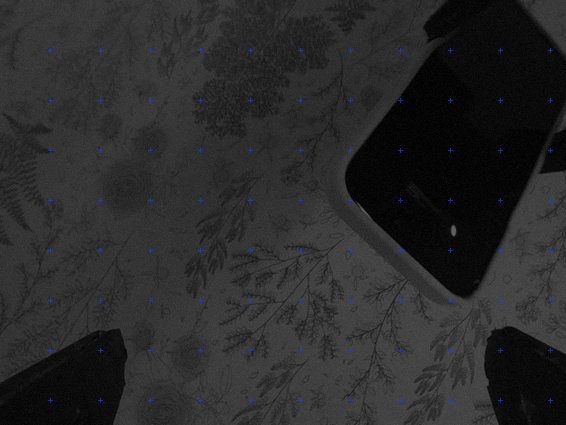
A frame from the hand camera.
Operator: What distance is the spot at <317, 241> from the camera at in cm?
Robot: 29.3 cm
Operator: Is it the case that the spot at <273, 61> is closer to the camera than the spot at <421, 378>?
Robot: nope
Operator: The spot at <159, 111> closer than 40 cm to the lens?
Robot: yep
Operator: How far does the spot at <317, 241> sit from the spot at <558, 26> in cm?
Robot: 28.2 cm
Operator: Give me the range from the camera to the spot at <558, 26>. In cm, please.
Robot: 31.9 cm
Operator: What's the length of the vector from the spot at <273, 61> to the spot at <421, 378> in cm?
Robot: 27.6 cm
